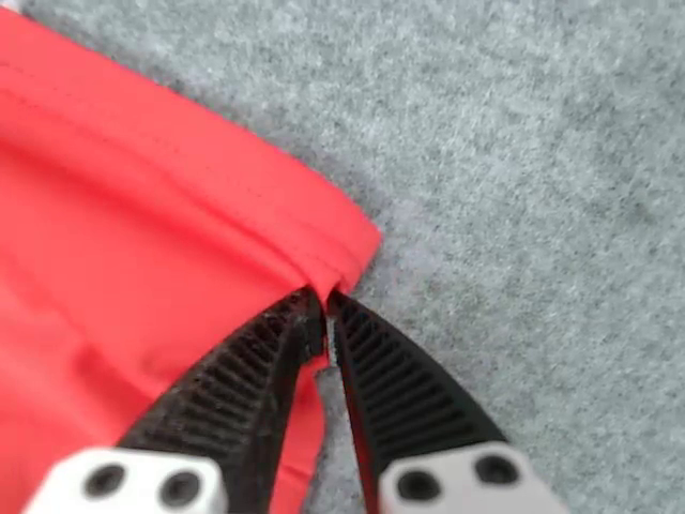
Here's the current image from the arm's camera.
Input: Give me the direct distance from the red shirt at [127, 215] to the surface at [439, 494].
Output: roughly 101 millimeters
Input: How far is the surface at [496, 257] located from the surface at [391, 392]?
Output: roughly 61 millimeters
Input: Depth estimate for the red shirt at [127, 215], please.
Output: roughly 129 millimeters
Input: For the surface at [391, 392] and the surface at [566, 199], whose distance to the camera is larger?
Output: the surface at [566, 199]
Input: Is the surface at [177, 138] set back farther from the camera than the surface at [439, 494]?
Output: yes
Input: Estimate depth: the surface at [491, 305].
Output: roughly 141 millimeters
